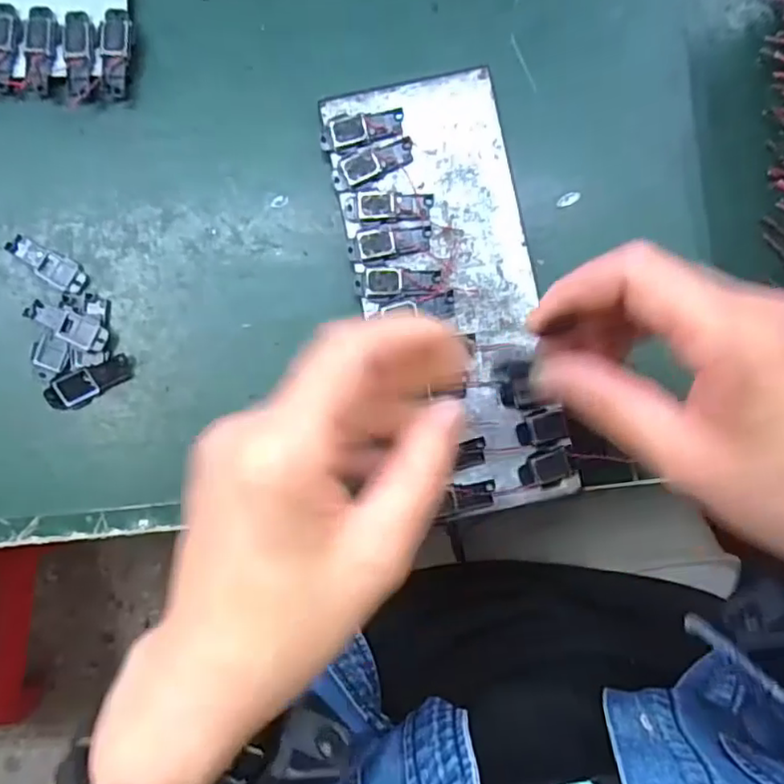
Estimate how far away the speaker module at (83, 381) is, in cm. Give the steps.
Opposite edges: (47, 402), (133, 363)
Physical span ≈ 4.4 cm
Span in the image = √((133 − 47)² + (402 − 363)²) = 94 px
Focal length ≈ 640 px
Distance = focal length × physical span ÷ span in the image = 640 × 4.4 ÷ 94 = 30.0 cm
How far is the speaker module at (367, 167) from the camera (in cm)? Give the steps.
Opposite edges: (332, 179), (413, 144)
Physical span ≈ 4.1 cm
Span in the image = √((413 − 332)² + (179 − 144)²) = 88 px
Distance = focal length × physical span ÷ span in the image = 640 × 4.1 ÷ 88 = 29.8 cm
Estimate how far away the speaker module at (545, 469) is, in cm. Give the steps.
Opposite edges: (518, 469), (573, 469)
Physical span ≈ 2.5 cm
Span in the image = 573 − 518 = 55 px
Distance = focal length × physical span ÷ span in the image = 640 × 2.5 ÷ 55 = 29.1 cm
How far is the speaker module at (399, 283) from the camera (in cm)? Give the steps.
Opposite edges: (354, 282), (441, 282)
Physical span ≈ 4.0 cm
Span in the image = 441 − 354 = 87 px
Distance = focal length × physical span ÷ span in the image = 640 × 4.0 ÷ 87 = 29.4 cm
